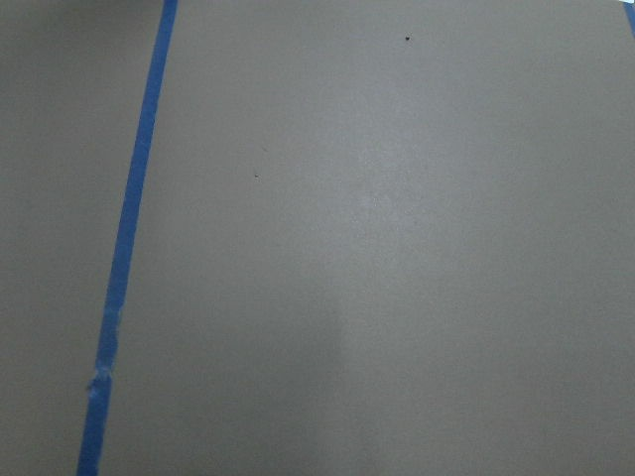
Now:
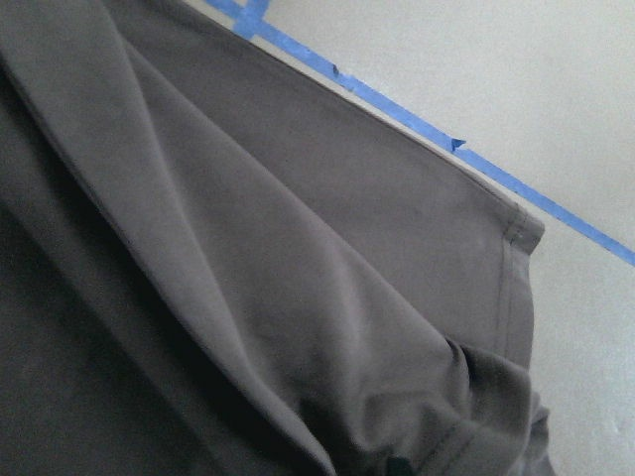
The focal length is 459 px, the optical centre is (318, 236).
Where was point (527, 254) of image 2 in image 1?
out of view
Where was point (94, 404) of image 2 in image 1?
out of view
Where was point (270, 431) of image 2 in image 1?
out of view
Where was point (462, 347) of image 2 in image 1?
out of view
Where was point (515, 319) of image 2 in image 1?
out of view
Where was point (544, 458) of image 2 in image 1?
out of view
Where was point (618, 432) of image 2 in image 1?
out of view
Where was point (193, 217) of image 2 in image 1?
out of view
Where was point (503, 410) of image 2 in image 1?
out of view
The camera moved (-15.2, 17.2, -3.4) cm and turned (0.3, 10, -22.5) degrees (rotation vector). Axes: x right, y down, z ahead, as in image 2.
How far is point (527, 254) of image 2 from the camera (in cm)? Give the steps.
Match in image 1: out of view, so can't triangulate
Depth ≈ 24.9 cm
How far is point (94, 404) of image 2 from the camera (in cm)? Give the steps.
Match in image 1: out of view, so can't triangulate
Depth ≈ 14.1 cm
